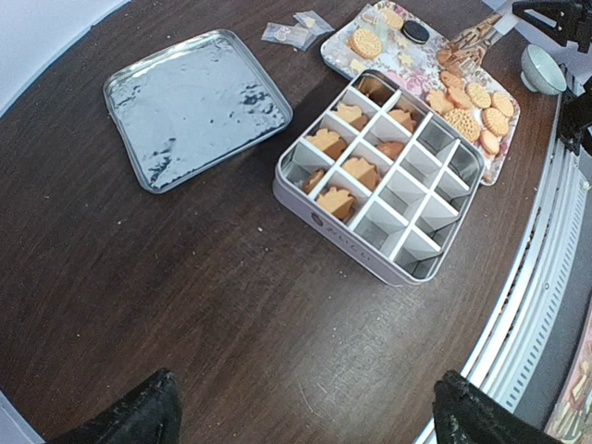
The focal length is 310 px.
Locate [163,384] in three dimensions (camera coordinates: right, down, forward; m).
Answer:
(-0.044, 0.048, 0.084)

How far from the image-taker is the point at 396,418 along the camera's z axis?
295 millimetres

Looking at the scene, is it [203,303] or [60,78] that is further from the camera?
[60,78]

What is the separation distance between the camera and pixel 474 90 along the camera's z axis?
403 mm

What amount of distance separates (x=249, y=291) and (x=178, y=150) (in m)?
0.171

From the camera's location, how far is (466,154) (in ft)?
1.090

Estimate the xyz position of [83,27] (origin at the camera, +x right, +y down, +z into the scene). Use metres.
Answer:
(-0.347, -0.321, 0.332)

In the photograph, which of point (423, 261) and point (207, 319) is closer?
point (207, 319)

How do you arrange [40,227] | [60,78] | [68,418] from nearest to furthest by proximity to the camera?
[68,418] < [40,227] < [60,78]

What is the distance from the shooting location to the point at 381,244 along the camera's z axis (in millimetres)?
322

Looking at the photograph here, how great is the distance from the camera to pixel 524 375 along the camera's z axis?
328 mm

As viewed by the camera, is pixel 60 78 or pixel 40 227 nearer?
pixel 40 227

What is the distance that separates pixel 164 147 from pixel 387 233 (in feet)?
0.855

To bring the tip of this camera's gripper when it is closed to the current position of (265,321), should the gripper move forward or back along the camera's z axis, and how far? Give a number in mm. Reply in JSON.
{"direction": "forward", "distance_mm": 204}

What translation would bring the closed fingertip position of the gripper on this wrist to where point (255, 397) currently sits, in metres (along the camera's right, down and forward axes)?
(-0.049, 0.112, 0.185)

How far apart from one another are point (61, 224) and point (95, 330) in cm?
12.5

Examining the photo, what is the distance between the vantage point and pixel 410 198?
32.2cm

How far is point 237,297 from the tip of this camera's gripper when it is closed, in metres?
0.215

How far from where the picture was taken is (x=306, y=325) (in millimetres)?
302

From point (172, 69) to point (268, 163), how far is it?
183mm

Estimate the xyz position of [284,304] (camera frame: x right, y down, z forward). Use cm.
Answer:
(-2.0, 7.2, 30.3)

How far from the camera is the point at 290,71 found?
0.362 m

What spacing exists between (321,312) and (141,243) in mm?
198

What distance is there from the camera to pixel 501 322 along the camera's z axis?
34.1cm

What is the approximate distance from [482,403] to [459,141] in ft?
1.069

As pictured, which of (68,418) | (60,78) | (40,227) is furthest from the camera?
(60,78)

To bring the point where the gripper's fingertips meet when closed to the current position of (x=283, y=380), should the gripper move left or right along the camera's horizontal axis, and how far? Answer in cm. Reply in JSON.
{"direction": "left", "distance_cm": 2.2}
